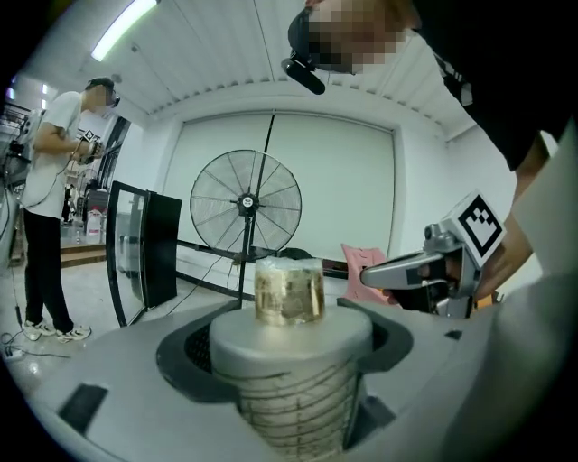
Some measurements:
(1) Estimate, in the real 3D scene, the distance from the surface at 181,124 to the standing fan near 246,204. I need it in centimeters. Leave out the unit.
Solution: 289.5
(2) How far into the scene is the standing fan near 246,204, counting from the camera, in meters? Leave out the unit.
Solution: 0.909
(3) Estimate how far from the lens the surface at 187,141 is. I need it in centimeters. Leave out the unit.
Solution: 195.4
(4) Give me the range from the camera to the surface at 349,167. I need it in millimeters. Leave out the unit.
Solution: 1665
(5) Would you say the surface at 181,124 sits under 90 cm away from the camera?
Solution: No
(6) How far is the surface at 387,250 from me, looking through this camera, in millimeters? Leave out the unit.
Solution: 1616
